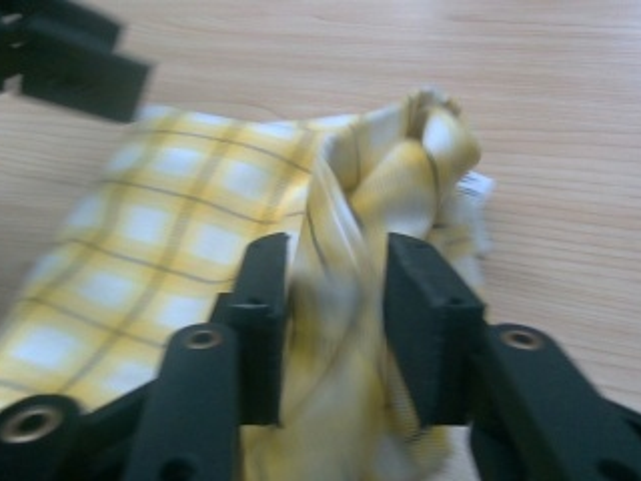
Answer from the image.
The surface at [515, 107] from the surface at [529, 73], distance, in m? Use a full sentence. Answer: The surface at [515, 107] and the surface at [529, 73] sit about 0.029 m from each other.
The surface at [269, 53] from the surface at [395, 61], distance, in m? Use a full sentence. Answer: The surface at [269, 53] and the surface at [395, 61] sit about 0.085 m from each other.
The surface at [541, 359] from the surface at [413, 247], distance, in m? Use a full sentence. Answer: The surface at [541, 359] and the surface at [413, 247] sit about 0.039 m from each other.
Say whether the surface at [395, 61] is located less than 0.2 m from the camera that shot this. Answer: no
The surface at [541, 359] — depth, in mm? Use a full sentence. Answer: Along the camera's viewing axis, the surface at [541, 359] is 66 mm out.
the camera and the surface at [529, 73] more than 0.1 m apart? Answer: yes
